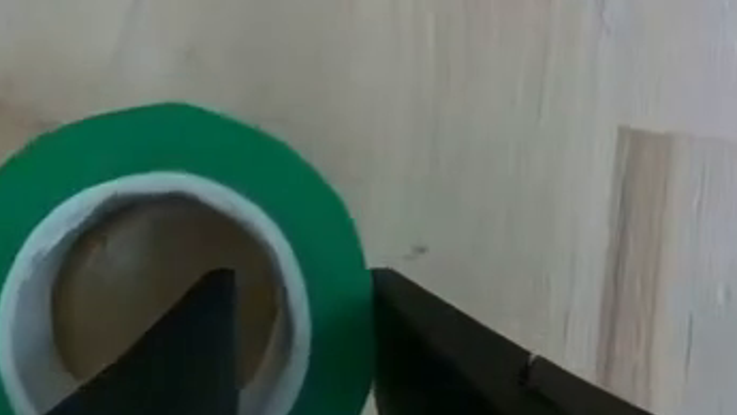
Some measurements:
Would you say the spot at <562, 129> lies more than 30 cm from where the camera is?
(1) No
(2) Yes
1
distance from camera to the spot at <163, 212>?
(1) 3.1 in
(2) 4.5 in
2
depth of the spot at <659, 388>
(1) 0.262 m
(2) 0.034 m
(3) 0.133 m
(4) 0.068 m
3
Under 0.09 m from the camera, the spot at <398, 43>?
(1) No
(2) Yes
1
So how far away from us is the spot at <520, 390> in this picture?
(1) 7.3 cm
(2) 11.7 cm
1
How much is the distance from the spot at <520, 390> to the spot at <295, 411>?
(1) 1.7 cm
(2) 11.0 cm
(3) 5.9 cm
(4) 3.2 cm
4
